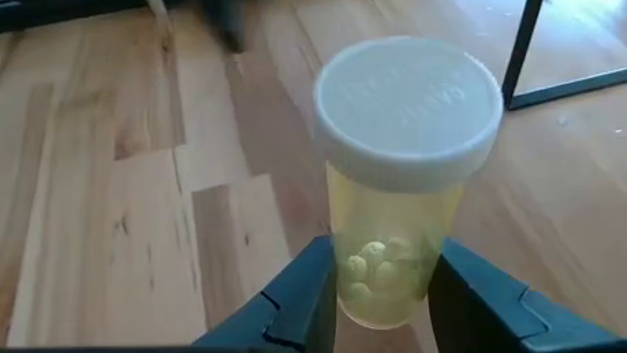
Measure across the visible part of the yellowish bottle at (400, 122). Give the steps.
True size ≈ 4.7 cm
Endpoints: (337, 264), (436, 41)
Apparent size = sqrt((436 - 337)^2 + (264 - 41)^2) = 244 px
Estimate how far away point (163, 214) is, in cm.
23.8
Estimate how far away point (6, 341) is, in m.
0.197
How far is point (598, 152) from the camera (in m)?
0.252
